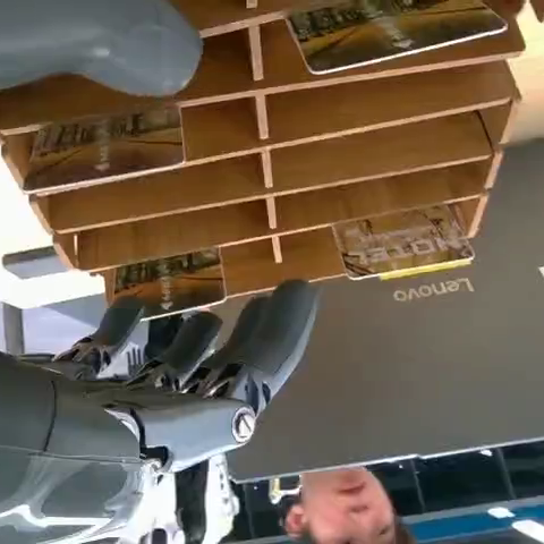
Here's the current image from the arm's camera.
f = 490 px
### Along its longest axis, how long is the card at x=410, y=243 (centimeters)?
5.3 cm

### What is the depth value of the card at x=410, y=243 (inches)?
8.6 in

